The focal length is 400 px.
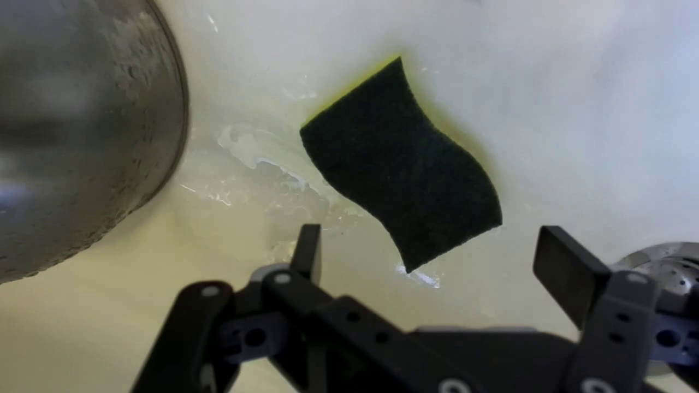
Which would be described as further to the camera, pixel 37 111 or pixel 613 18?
pixel 613 18

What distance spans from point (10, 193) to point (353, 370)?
0.510 feet

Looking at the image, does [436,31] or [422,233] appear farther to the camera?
[422,233]

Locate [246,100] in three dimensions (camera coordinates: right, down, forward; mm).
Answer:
(-64, -59, 243)

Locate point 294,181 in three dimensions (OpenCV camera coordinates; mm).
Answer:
(-38, -11, 260)

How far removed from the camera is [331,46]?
228mm

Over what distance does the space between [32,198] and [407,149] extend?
0.576ft

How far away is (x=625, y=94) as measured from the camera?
22.4 centimetres

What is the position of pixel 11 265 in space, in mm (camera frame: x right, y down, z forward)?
(-149, 30, 175)

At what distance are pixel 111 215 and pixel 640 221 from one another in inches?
12.11

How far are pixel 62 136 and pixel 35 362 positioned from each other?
0.690 ft

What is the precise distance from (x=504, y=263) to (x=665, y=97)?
0.132 metres

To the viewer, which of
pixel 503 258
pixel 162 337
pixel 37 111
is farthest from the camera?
pixel 503 258

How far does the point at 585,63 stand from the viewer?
0.721 feet

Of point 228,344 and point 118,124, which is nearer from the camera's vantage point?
point 228,344

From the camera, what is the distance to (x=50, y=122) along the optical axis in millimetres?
159

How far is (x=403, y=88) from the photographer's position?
217 mm

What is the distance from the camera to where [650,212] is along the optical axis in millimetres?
250

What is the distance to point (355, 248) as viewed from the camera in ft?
0.899

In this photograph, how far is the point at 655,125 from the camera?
0.753ft

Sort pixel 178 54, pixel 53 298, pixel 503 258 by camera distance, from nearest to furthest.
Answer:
1. pixel 178 54
2. pixel 503 258
3. pixel 53 298

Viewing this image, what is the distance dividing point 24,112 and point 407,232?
0.626 ft

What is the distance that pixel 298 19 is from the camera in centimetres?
22.4
